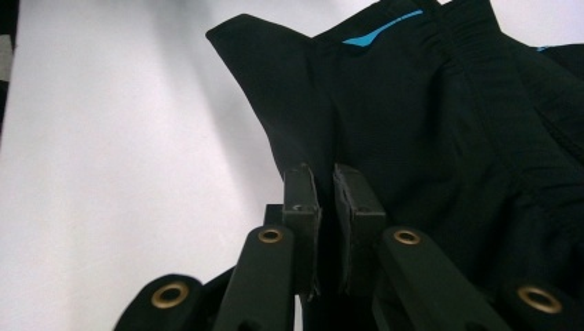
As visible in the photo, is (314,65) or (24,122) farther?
(24,122)

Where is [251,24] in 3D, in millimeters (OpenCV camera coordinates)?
(-19, -67, 142)

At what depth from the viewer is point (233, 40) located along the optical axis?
0.14 meters

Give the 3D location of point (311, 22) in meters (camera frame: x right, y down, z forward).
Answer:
(0.014, -0.101, 0.211)

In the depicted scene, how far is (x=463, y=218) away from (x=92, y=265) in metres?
0.16

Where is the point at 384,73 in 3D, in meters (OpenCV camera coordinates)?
(0.050, -0.049, 0.160)

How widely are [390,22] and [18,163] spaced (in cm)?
23.7

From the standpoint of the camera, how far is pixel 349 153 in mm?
125

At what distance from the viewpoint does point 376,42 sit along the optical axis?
0.17 m

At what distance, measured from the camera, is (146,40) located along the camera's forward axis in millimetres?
218

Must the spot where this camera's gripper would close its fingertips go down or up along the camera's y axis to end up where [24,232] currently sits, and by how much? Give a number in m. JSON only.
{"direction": "down", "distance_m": 0.028}

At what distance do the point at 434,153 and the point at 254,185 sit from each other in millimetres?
87

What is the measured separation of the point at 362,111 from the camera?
0.469 feet

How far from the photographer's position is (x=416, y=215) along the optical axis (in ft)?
0.35

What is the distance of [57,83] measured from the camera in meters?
0.20

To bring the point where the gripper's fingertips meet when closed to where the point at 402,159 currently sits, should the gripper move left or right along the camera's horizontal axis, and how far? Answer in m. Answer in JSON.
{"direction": "right", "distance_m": 0.037}

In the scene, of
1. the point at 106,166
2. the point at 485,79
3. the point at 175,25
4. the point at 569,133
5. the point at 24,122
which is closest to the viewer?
the point at 569,133

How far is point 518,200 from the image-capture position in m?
0.10

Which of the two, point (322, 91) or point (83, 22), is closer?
point (322, 91)

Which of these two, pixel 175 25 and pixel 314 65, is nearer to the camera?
pixel 314 65

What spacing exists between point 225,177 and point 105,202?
0.07 metres

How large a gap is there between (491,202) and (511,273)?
0.079ft

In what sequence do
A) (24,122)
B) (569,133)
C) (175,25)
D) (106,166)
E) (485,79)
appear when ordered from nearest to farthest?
(569,133) < (485,79) < (106,166) < (24,122) < (175,25)

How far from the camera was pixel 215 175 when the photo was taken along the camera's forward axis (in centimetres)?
16.1

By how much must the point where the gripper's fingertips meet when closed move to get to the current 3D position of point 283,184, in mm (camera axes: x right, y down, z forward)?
(-13, 3, 43)

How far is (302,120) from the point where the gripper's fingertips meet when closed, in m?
0.03
